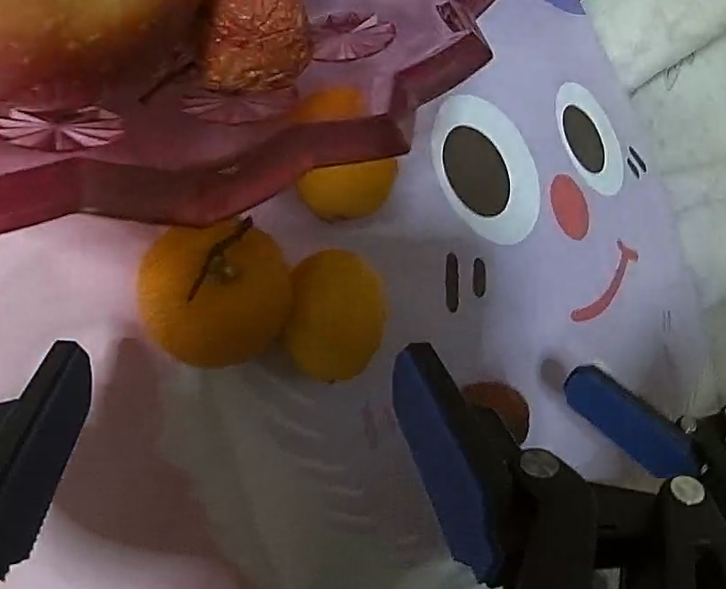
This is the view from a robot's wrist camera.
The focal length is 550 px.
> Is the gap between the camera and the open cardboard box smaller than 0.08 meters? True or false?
I'd need a view that shows the open cardboard box, and this one doesn't.
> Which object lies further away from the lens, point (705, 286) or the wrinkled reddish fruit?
Looks like point (705, 286).
